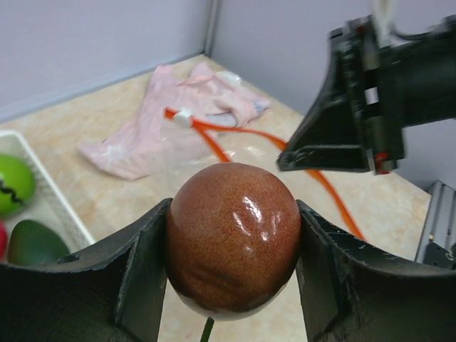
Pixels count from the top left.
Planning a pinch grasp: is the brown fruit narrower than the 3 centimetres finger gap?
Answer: no
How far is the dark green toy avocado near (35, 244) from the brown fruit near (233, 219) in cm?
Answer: 31.4 centimetres
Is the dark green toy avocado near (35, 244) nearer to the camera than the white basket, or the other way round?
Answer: the dark green toy avocado
